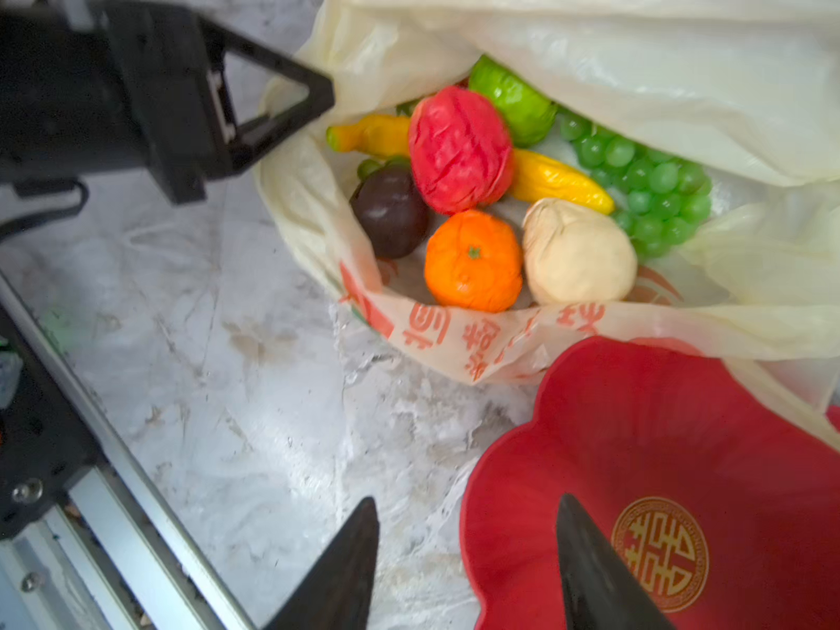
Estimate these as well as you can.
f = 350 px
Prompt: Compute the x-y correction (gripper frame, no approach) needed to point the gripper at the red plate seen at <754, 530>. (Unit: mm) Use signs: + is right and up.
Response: (178, -125)

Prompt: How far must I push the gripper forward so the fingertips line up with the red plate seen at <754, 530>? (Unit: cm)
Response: 8.0

